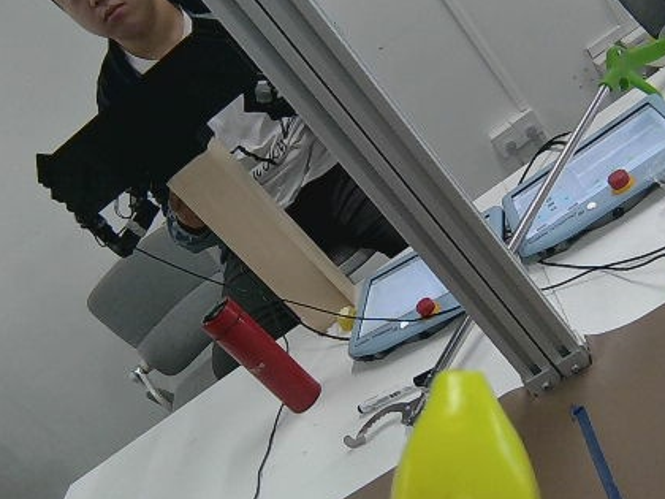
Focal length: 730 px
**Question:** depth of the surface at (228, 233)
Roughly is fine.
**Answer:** Close to 1.3 meters.

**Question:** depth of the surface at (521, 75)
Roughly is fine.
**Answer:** Close to 2.5 meters.

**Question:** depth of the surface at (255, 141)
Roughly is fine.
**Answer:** Close to 1.7 meters.

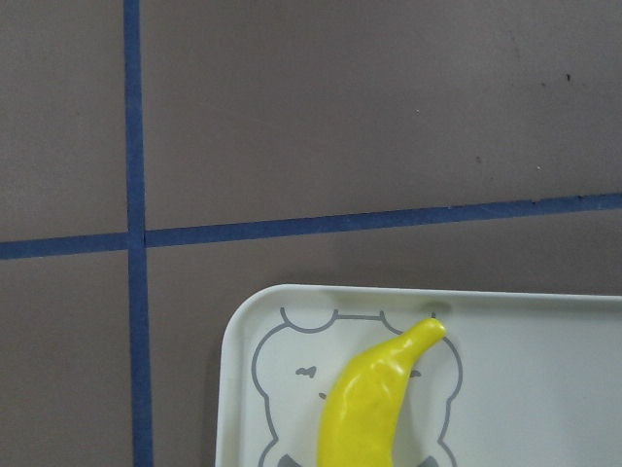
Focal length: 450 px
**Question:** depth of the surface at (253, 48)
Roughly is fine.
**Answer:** Close to 0.3 meters.

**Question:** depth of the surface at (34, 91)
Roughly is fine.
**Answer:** Close to 0.3 meters.

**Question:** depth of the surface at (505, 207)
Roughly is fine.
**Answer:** Close to 0.3 meters.

